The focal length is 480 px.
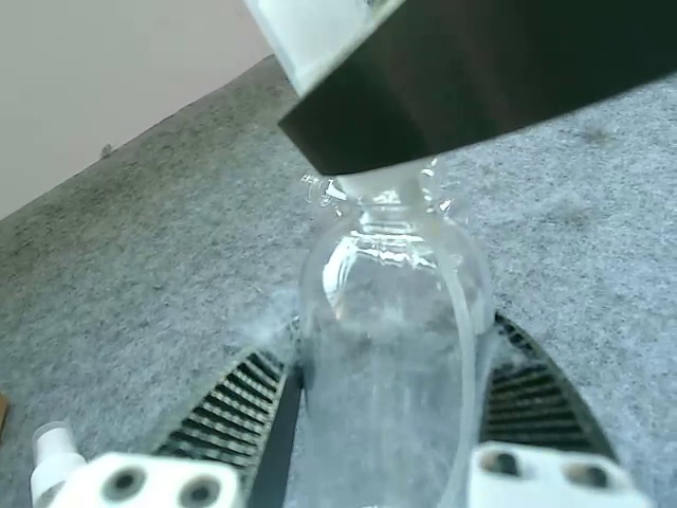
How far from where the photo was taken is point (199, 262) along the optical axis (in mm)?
311

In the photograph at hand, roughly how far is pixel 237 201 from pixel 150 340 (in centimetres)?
12.5

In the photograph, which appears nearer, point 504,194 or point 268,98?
point 504,194

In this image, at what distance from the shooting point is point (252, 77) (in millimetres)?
511

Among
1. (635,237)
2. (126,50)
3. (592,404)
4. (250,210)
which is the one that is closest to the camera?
(592,404)

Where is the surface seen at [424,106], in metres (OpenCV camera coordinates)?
(0.011, -0.019, 0.062)

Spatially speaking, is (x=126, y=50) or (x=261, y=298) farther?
(x=126, y=50)

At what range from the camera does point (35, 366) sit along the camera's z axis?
0.274 m

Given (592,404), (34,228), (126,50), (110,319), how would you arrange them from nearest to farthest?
(592,404) < (110,319) < (34,228) < (126,50)

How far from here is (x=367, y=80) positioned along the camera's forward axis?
0.212ft

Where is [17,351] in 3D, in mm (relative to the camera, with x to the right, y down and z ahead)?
(-191, 59, 285)

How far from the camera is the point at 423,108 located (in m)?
0.062

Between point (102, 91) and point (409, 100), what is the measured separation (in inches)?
17.70

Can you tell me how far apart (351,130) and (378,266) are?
0.106 ft

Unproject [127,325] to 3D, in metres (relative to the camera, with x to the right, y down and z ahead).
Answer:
(-0.124, 0.042, 0.282)

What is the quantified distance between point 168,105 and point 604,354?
439mm

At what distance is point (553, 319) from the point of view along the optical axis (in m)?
0.226

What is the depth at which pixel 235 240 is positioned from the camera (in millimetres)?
320

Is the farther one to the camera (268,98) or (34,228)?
(268,98)

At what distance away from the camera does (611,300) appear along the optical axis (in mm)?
227

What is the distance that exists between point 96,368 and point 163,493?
0.735 ft

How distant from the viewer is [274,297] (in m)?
0.274

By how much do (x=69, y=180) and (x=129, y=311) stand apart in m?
0.206
